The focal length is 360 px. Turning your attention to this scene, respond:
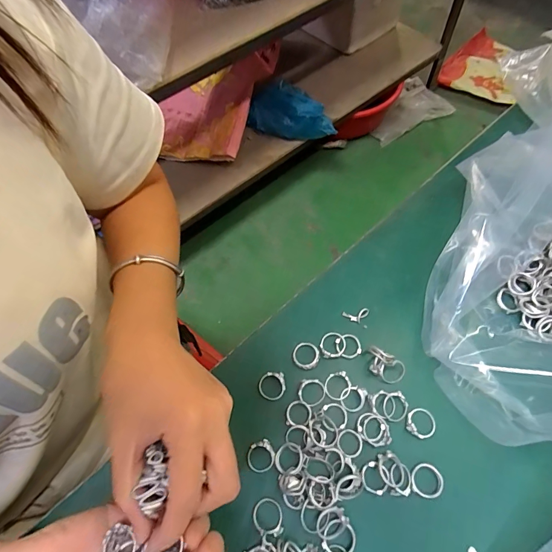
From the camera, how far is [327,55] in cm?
129.9

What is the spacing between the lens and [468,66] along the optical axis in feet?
4.687

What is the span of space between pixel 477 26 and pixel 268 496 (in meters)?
2.020

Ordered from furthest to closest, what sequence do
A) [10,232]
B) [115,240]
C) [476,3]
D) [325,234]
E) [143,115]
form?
[476,3], [325,234], [115,240], [143,115], [10,232]

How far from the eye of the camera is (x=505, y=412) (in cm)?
27.6

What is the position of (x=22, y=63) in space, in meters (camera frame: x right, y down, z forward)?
(-0.127, -0.107, 0.176)

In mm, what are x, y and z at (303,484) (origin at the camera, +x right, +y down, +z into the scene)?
(20, 149, 260)

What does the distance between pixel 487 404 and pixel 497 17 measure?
1886 millimetres

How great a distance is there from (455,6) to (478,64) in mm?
423

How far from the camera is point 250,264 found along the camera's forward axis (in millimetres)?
1183

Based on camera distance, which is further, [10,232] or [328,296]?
[328,296]

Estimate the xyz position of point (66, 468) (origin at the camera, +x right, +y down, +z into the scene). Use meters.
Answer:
(-0.198, 0.181, 0.343)

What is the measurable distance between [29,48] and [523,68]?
473mm

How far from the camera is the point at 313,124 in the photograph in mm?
1038

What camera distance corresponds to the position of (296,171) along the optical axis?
1289 mm

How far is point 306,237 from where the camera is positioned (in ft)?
3.999

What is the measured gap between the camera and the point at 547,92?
375 millimetres

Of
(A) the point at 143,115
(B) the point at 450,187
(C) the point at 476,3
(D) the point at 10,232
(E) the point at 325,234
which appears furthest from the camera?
(C) the point at 476,3

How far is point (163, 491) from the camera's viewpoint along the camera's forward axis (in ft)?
0.640

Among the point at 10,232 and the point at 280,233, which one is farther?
the point at 280,233

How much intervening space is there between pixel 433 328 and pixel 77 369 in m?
0.279

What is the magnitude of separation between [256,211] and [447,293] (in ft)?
3.246

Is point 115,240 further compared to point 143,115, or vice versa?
point 115,240
